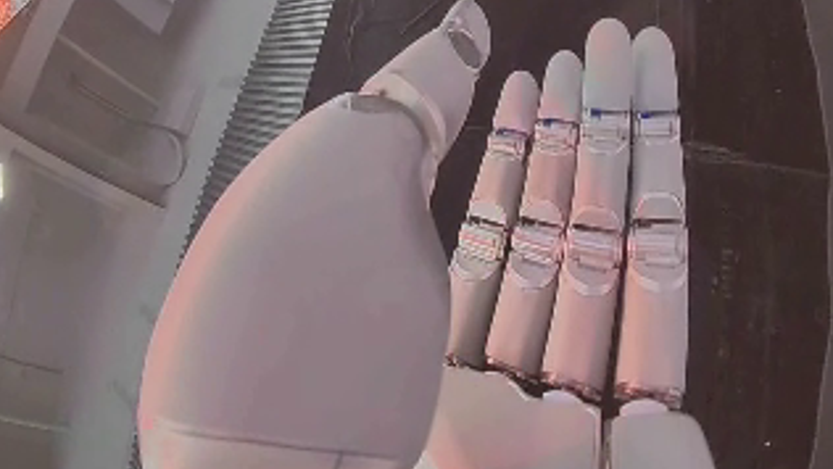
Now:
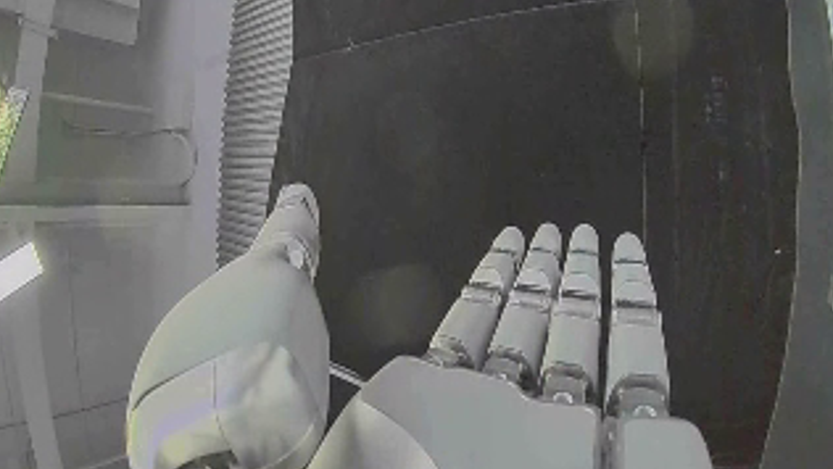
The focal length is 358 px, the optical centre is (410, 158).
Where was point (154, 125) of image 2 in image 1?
[154, 118]
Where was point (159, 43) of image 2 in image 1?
[182, 45]
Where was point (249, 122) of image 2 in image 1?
[243, 153]
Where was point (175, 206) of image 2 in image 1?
[150, 204]
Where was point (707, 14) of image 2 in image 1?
[725, 182]
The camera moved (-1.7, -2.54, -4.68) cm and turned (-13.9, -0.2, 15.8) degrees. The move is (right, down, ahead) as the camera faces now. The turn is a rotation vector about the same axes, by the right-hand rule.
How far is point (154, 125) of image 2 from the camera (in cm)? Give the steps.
In image 1: (154, 118)
Lens distortion: too large to triangulate
Depth by eye ~ 134.2 cm
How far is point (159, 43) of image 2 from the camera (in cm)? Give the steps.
In image 1: (182, 45)
Lens distortion: too large to triangulate
Depth by eye ~ 135.1 cm
